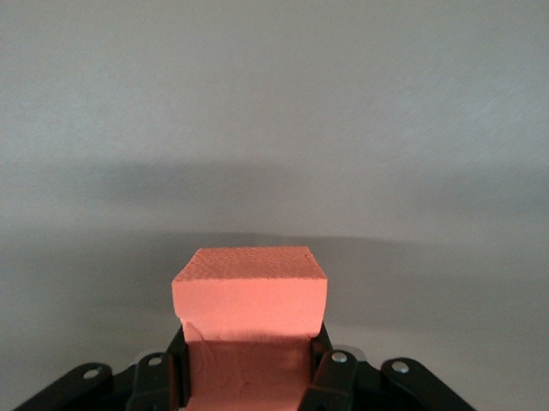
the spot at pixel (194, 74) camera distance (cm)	22
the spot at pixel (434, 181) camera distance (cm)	21
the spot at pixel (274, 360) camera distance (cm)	13
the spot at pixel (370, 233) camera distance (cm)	21
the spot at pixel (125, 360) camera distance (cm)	25
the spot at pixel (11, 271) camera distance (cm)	25
